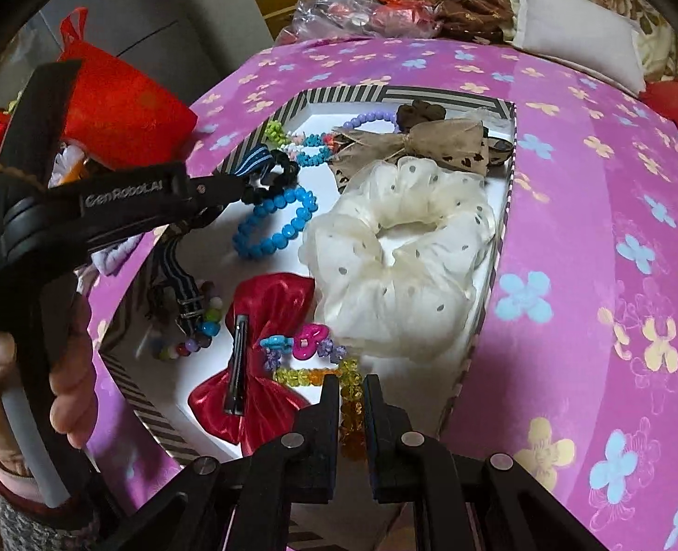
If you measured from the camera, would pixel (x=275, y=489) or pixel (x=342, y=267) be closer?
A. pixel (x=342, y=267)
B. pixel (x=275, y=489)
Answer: B.
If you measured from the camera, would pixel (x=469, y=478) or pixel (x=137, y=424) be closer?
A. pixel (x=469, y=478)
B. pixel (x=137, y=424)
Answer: A.
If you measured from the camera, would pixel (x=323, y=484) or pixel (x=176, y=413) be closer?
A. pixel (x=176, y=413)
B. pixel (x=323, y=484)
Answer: B.
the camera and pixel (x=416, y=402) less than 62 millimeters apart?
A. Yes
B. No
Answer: B.
